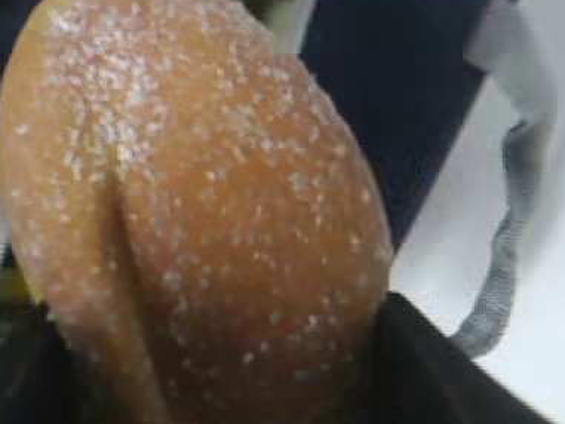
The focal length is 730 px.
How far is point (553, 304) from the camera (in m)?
0.348
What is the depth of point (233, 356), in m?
0.103
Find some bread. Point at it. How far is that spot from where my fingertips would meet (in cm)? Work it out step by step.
Where the fingertips would meet: at (221, 344), depth: about 12.1 cm
Bread: at (187, 190), depth: about 10.2 cm
Forward = object depth - fingertip depth = 10.2 - 12.1 = -1.9 cm
Right of the fingertips: about -0.5 cm
Down from the fingertips: about -2.6 cm
Total distance = sqrt(forward^2 + right^2 + down^2) = sqrt((-1.9)^2 + (-0.5)^2 + (-2.6)^2) = 3.3 cm
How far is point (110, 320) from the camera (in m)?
0.103
